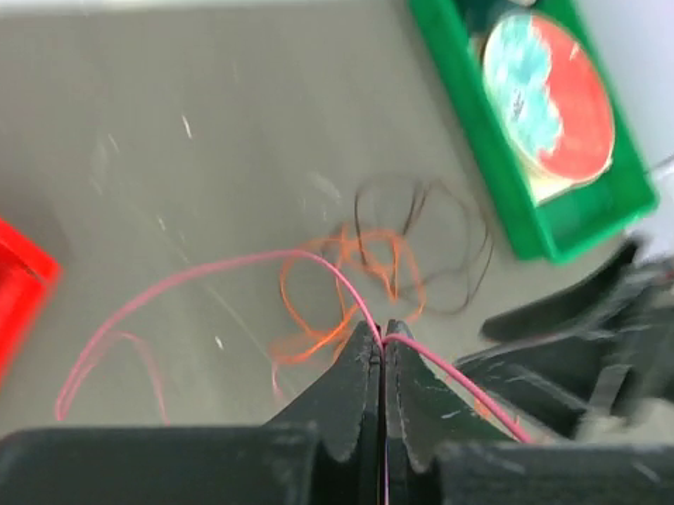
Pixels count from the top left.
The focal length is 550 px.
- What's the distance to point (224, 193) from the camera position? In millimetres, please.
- around 487 mm
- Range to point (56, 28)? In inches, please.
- around 17.9 in
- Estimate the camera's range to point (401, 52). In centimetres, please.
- around 62.4 cm
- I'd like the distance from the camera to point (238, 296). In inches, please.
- around 18.6 in
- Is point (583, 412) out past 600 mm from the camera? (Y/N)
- N
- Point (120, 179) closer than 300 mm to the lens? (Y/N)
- N
